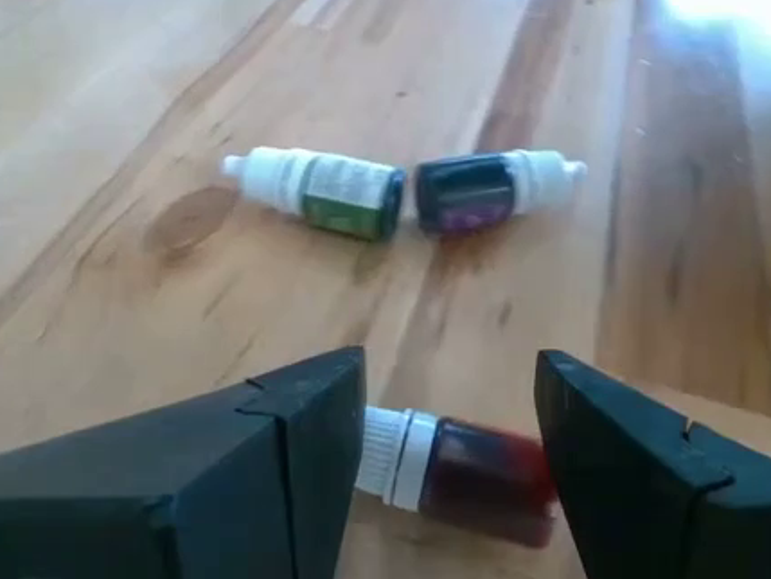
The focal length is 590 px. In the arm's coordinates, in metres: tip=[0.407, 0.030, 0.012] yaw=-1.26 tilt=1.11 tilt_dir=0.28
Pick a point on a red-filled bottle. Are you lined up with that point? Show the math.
Red-filled bottle: pixel (468, 461)
Going straight down, the gripper lands at: (452, 403)
Gap right in the image ≈ 0.001 m
Gap up in the image ≈ -0.013 m
Image right, in the arm's axes = (cos(yaw), sin(yaw)) = (cos(-1.26), sin(-1.26)) = (0.306, -0.952)
Image up, in the arm's axes = (-sin(yaw), cos(yaw)) = (0.952, 0.306)
Move = gap right * image right + gap up * image up = 0.001 * (0.306, -0.952) + (-0.013) * (0.952, 0.306) = (-0.012, -0.005) m
Goal = tip + move = (0.407, 0.030) + (-0.012, -0.005) = (0.395, 0.025) m
Distance to move = sqrt((-0.012)^2 + (-0.005)^2) = 0.013 m
Lined up (within 0.02 m)? 0.013 < 0.02, so yes
